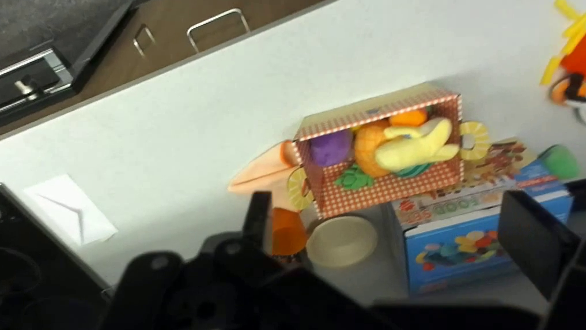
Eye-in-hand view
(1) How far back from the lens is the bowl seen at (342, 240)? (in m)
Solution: Roughly 0.96 m
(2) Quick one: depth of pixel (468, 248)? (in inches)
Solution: Roughly 30 in
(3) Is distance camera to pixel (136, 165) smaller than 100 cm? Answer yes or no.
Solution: Yes
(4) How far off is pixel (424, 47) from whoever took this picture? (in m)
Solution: Roughly 0.70 m
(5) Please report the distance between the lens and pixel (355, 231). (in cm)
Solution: Roughly 94 cm
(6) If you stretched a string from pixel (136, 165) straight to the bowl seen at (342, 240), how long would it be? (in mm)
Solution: Roughly 468 mm
